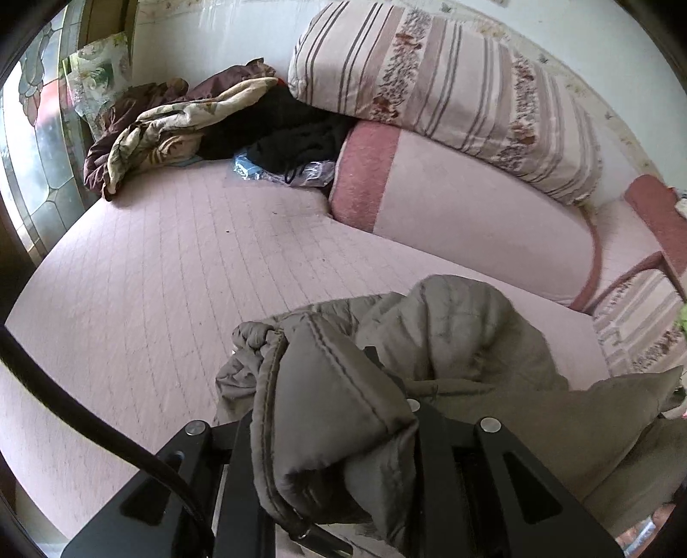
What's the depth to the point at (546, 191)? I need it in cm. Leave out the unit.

47.1

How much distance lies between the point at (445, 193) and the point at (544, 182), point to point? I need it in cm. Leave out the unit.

27.5

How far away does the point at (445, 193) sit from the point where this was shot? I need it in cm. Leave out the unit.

47.6

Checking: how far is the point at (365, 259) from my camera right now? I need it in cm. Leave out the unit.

47.0

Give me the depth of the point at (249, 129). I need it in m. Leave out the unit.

0.522

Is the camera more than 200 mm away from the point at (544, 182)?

Yep

